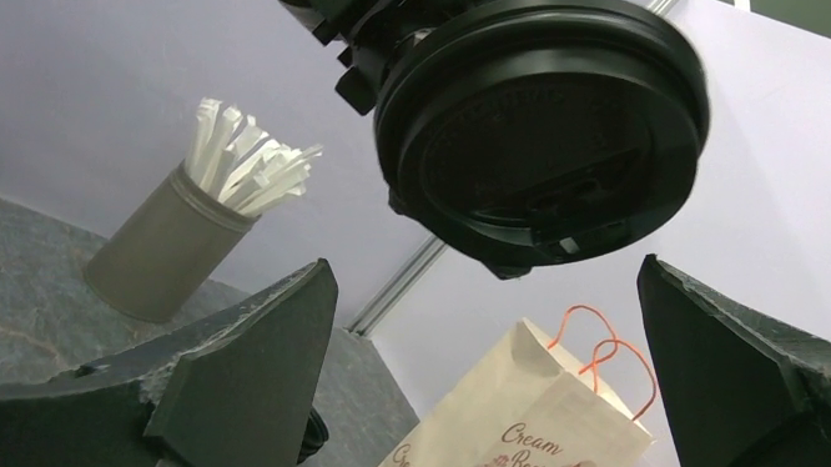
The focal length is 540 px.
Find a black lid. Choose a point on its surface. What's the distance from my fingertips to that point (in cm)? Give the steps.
Where the fingertips would meet: at (485, 271), depth: about 15.0 cm
Black lid: at (543, 109), depth: about 12.3 cm
Forward = object depth - fingertip depth = 12.3 - 15.0 = -2.7 cm
Right of the fingertips: about 1.3 cm
Down from the fingertips: about -4.0 cm
Total distance = sqrt(forward^2 + right^2 + down^2) = sqrt((-2.7)^2 + 1.3^2 + (-4.0)^2) = 5.0 cm
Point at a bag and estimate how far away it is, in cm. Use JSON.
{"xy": [532, 438], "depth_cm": 58.7}
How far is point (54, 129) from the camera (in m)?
0.629
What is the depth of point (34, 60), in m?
0.586
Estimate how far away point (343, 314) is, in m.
1.054
